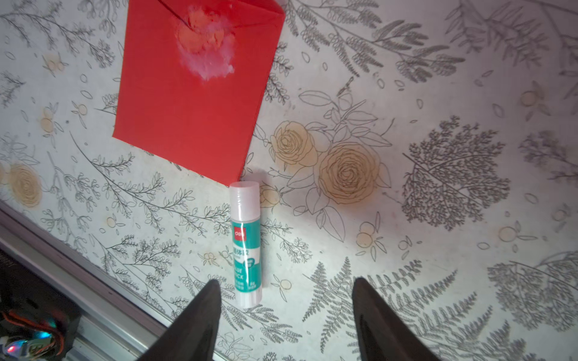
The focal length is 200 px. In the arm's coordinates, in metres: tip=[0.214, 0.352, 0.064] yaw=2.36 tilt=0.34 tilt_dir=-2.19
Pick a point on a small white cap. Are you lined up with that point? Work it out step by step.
Small white cap: pixel (245, 205)
Where the gripper would land: (290, 246)
Offset right in the image ≈ -0.027 m
Offset up in the image ≈ 0.030 m
Image right, in the arm's axes = (cos(yaw), sin(yaw)) = (cos(2.36), sin(2.36)) = (-0.710, 0.704)
Image up, in the arm's axes = (-sin(yaw), cos(yaw)) = (-0.704, -0.710)
Move = offset right · image right + offset up · image up = -0.027 · (-0.710, 0.704) + 0.030 · (-0.704, -0.710) = (-0.002, -0.040) m
Goal = tip + move = (0.214, 0.352) + (-0.002, -0.040) = (0.212, 0.312) m
Distance to move = √((-0.002)² + (-0.040)²) = 0.040 m
Lined up (within 0.02 m)? 0.040 ≥ 0.02, so no
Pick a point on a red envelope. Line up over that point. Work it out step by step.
Red envelope: pixel (199, 47)
Where the gripper would land: (290, 246)
Offset right in the image ≈ -0.060 m
Offset up in the image ≈ 0.125 m
Image right, in the arm's axes = (cos(yaw), sin(yaw)) = (cos(2.36), sin(2.36)) = (-0.710, 0.704)
Image up, in the arm's axes = (-sin(yaw), cos(yaw)) = (-0.704, -0.710)
Move = offset right · image right + offset up · image up = -0.060 · (-0.710, 0.704) + 0.125 · (-0.704, -0.710) = (-0.045, -0.131) m
Goal = tip + move = (0.214, 0.352) + (-0.045, -0.131) = (0.169, 0.221) m
Distance to move = √((-0.045)² + (-0.131)²) = 0.139 m
Lined up before the move (within 0.02 m)? 0.139 ≥ 0.02, so no
